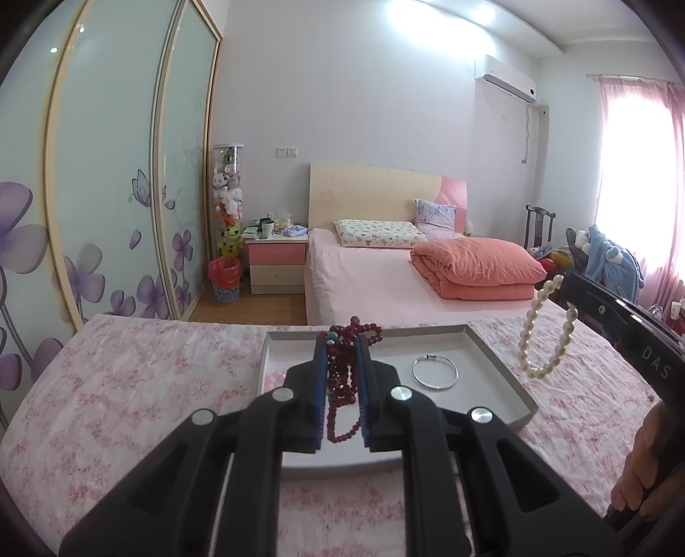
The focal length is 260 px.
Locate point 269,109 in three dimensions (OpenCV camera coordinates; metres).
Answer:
(-0.600, -1.414, 1.792)

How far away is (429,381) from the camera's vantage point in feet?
1.092

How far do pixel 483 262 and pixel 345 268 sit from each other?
29.85 inches

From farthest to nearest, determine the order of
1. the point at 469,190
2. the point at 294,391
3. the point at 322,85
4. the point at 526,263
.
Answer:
1. the point at 469,190
2. the point at 322,85
3. the point at 526,263
4. the point at 294,391

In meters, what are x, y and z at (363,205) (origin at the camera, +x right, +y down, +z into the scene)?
(0.185, -0.628, 2.177)

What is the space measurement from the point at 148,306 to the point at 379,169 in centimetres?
198.4

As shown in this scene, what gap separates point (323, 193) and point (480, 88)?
2048mm

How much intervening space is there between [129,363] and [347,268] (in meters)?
1.290

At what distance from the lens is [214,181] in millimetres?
1775

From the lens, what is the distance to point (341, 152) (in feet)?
6.711

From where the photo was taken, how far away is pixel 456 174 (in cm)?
226.7

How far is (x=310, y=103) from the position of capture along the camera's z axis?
1829 millimetres

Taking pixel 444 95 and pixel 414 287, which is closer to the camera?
pixel 414 287

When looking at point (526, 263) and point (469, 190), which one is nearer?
point (526, 263)

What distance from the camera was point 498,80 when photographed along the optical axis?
5.752 ft

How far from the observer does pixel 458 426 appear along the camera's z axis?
64mm

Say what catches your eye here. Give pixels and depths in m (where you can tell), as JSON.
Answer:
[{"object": "gray tray", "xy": [497, 364], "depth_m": 0.326}, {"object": "silver bangle", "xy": [435, 373]}, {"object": "dark red bead strand", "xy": [343, 386]}]

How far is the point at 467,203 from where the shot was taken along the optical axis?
7.892 feet
